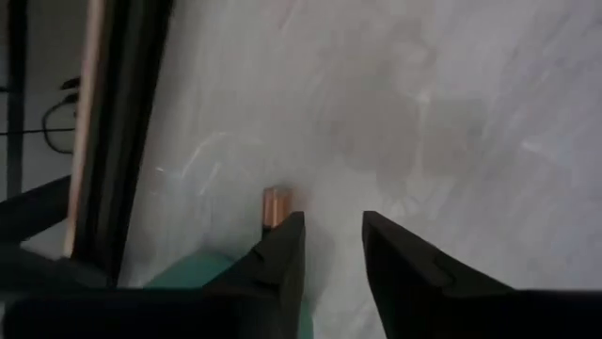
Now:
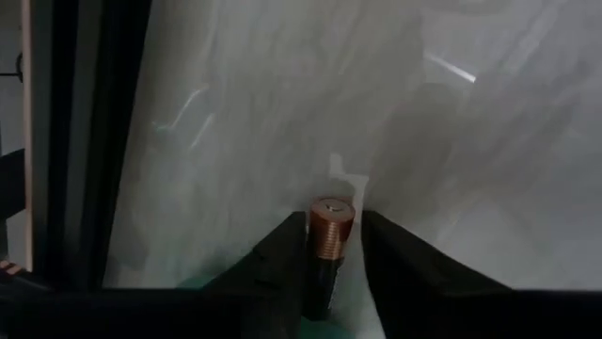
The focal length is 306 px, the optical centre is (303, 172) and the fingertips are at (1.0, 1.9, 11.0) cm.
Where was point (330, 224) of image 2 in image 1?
[274, 202]
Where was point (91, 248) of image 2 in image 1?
[113, 243]
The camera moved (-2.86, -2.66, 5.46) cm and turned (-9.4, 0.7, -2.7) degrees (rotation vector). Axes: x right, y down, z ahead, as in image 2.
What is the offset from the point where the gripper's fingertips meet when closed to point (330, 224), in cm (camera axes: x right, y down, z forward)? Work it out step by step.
Match in image 1: (274, 202)
Lens distortion: small
With the camera's turn undone = (274, 202) rotated by (9.4, -0.7, 2.7) degrees = (270, 150)
Shift in y = 150 - 224 = -74 px
Pixels from centre = 150 - 172 = -22 px
Depth = (focal length * move down - pixels from centre * move ahead) / shift = (306 * (-2.66) - (-22) * 5.46) / (-74) = (-813.96 - (-120.12)) / (-74) = -693.84 / (-74) = 9.4 cm
Right of the camera = (x - centre x) * depth / focal length = (330 - 303) * 9.4 / 306 = 0.8 cm
Down from the camera = (y - centre y) * depth / focal length = (224 - 172) * 9.4 / 306 = 1.6 cm
From the fingertips = (right, down, depth) - fingertips = (0.8, 1.6, 9.4) - (1.0, 1.9, 11.0) = (-0.2, -0.3, -1.6) cm
Between the fingers? yes
